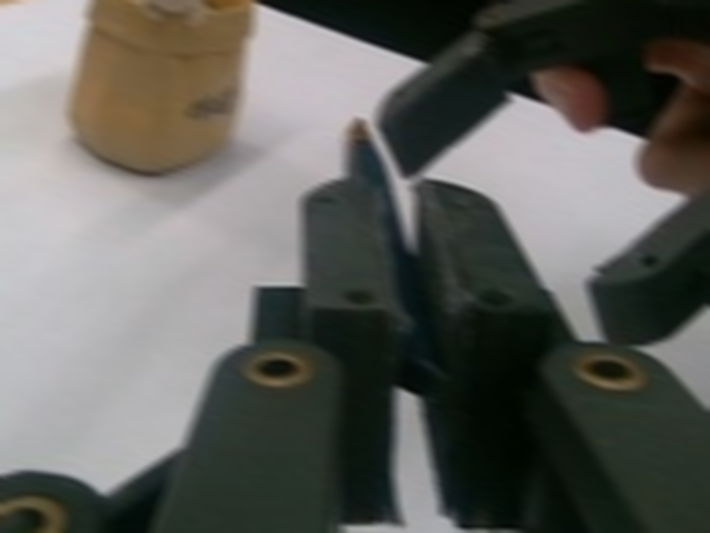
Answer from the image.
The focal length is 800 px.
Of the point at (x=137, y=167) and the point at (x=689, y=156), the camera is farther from the point at (x=137, y=167).
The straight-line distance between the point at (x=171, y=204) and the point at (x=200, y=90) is 0.05 m.
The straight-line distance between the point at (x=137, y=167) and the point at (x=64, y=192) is 0.04 m.
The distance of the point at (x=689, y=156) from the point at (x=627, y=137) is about 0.31 m.
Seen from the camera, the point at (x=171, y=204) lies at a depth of 0.35 m.
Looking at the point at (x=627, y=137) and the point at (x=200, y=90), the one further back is the point at (x=627, y=137).
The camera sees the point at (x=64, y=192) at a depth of 0.34 m.
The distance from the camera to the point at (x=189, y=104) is 0.36 m.
